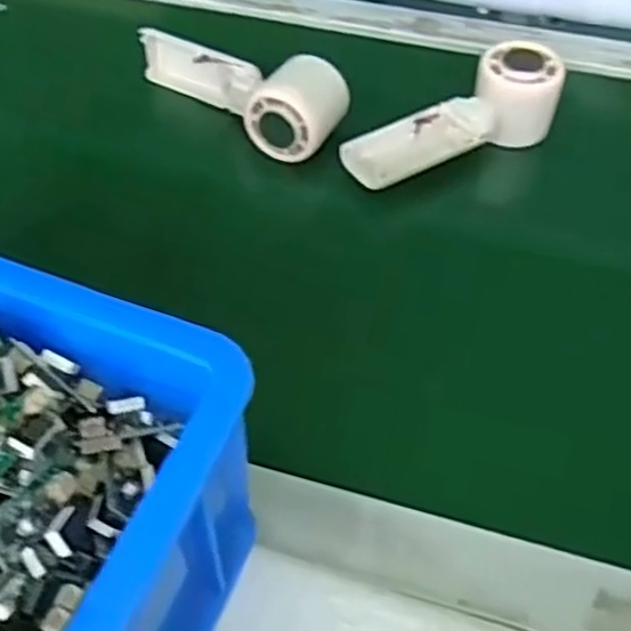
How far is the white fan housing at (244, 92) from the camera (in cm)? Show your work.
Edge pixels: (144, 73), (348, 108)
True span ≈ 14.9 cm
Apparent span = √((348 - 144)² + (108 - 73)²) = 207 px
Focal length ≈ 790 px
Depth = focal length · true span / apparent span = 790 · 14.9 / 207 = 56.9 cm
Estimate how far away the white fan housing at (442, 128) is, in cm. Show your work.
Edge pixels: (364, 187), (561, 59)
True span ≈ 16.0 cm
Apparent span = √((561 - 364)² + (187 - 59)²) = 235 px
Depth = focal length · true span / apparent span = 790 · 16.0 / 235 = 53.8 cm
